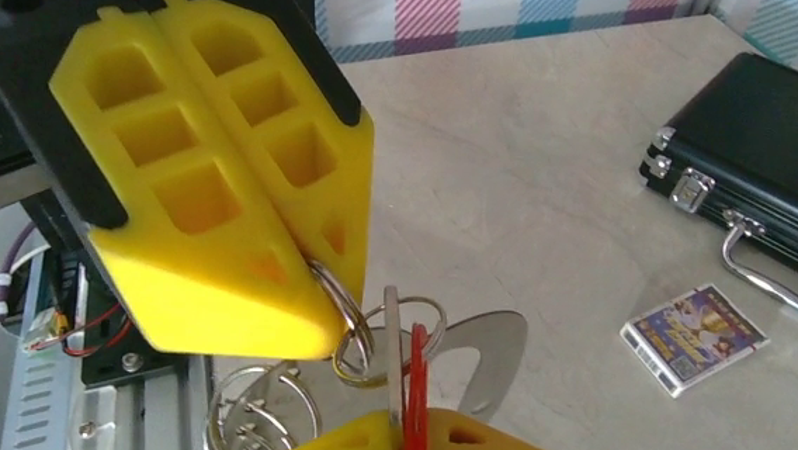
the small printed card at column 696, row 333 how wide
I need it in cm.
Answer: 5.9 centimeters
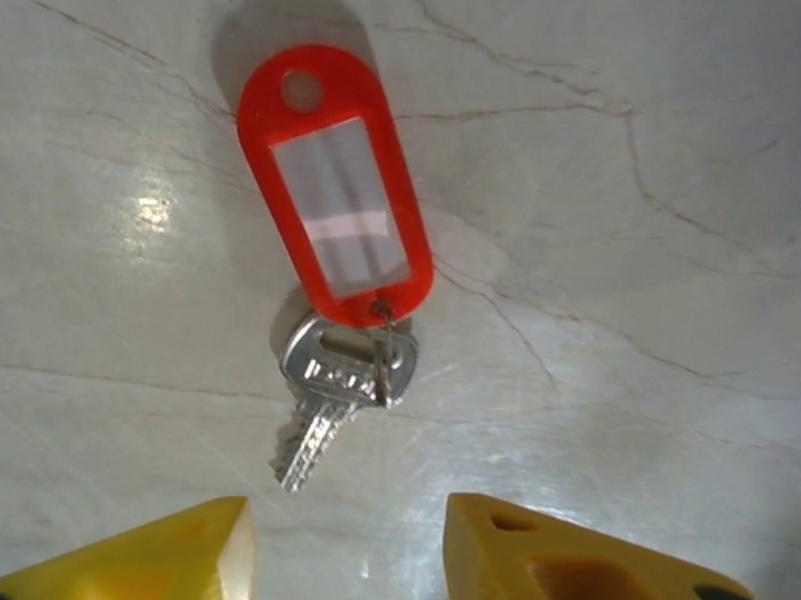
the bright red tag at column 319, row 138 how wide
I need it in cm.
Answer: 2.2 centimeters
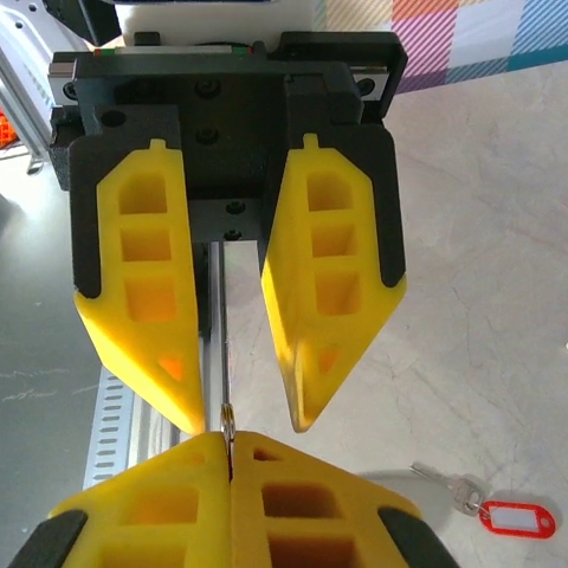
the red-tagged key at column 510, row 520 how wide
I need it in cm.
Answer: 2.3 centimeters
